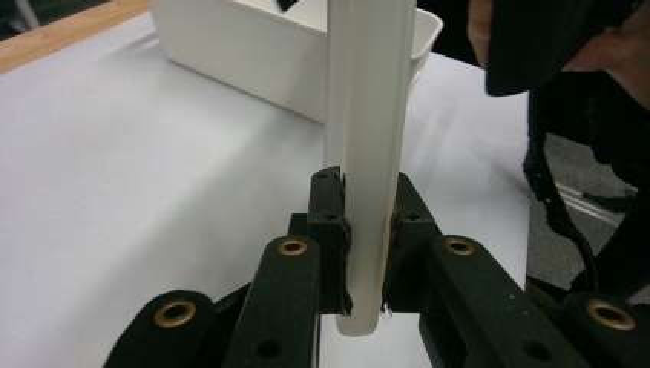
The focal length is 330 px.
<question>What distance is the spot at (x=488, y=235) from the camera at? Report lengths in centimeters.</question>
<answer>26.6cm</answer>
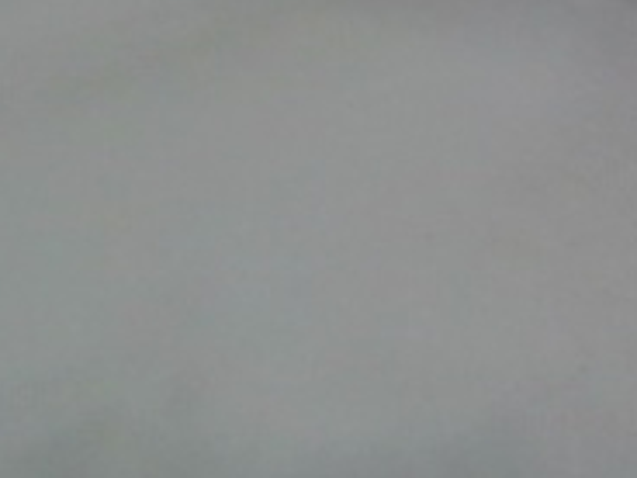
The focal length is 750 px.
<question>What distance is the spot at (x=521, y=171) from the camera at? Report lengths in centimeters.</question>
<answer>27.1cm</answer>
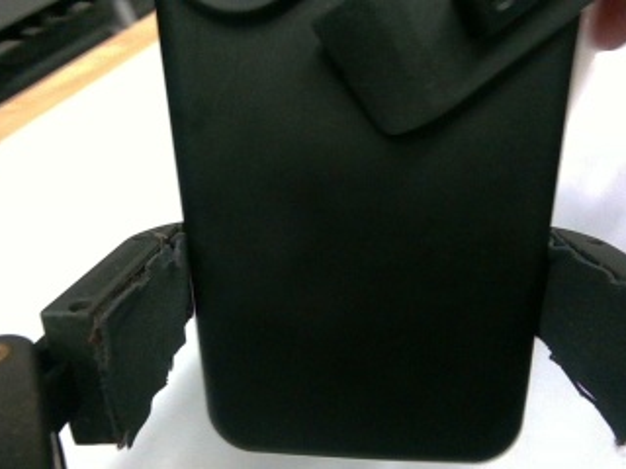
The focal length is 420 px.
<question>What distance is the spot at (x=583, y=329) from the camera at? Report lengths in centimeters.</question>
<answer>7.9cm</answer>
